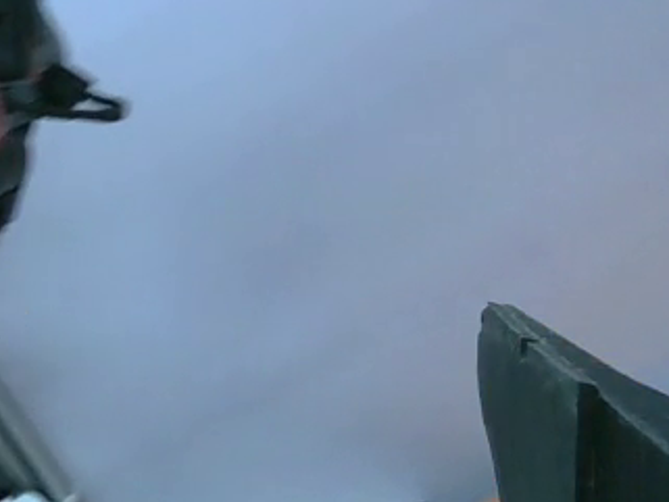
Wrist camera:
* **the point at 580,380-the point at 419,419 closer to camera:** the point at 580,380
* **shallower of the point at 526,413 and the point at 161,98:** the point at 526,413
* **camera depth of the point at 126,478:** 85.8 cm
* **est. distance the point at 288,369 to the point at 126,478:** 19.5 cm
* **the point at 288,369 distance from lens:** 82.7 cm
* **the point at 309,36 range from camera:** 74.8 cm
